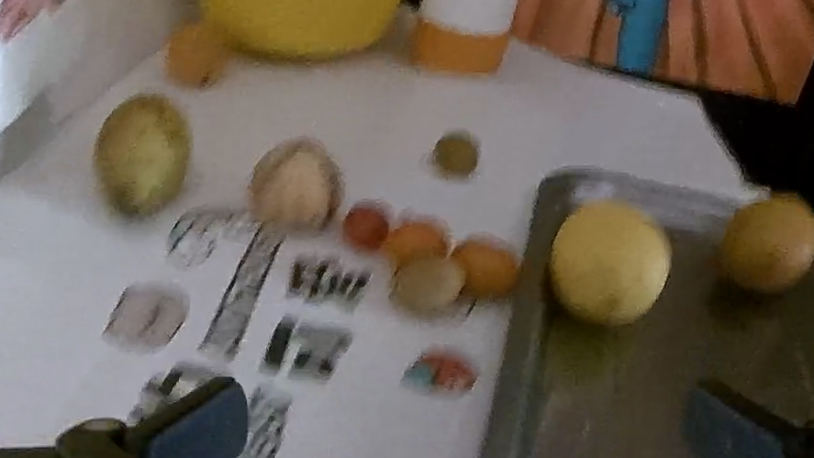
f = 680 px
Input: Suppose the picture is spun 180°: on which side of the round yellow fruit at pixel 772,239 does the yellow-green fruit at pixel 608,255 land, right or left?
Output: Right
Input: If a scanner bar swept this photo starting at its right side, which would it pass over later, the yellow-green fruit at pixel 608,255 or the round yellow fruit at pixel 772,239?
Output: The yellow-green fruit
